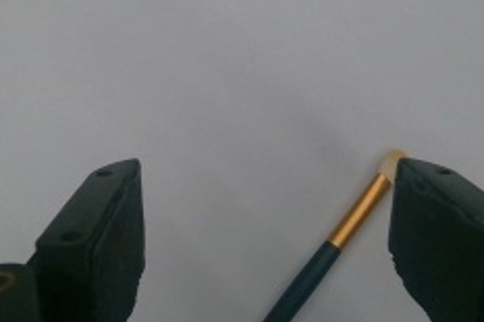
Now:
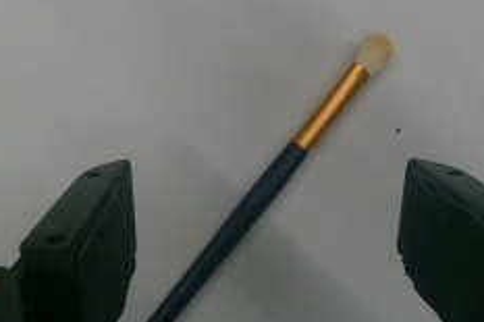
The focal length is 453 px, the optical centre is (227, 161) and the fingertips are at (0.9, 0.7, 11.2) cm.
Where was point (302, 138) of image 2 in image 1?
[335, 238]
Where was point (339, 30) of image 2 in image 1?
[363, 145]
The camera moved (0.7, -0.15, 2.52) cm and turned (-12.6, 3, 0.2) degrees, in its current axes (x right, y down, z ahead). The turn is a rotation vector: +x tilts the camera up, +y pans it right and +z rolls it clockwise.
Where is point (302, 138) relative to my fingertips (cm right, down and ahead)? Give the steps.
Same point in image 1: (335, 238)
Lens distortion: small
Without the rotation = (335, 238) rotated by (12.6, -3, -0.2) degrees = (309, 137)
Disparity in x = 309 - 302 = 7 px, too small to triangulate
Depth ≈ 14.8 cm
Right of the camera = (x - centre x) × depth / focal length = (302 - 227) × 14.8 / 453 = 2.5 cm
Down from the camera = (y - centre y) × depth / focal length = (138 - 161) × 14.8 / 453 = -0.8 cm
From the fingertips = (right, down, depth) - fingertips = (2.5, -0.8, 14.8) - (0.9, 0.7, 11.2) = (1.6, -1.5, 3.6) cm
Between the fingers? no
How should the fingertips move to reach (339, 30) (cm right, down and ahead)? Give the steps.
Same point in image 1: (363, 145)
Lens distortion: small, but the shift is too small to rely on once the turn is undone
Depth ≈ 15.7 cm
Right of the camera = (x - centre x) × depth / focal length = (339 - 227) × 15.7 / 453 = 3.9 cm
Down from the camera = (y - centre y) × depth / focal length = (30 - 161) × 15.7 / 453 = -4.5 cm
From the fingertips = (right, down, depth) - fingertips = (3.9, -4.5, 15.7) - (0.9, 0.7, 11.2) = (3.0, -5.2, 4.5) cm
Between the fingers? no
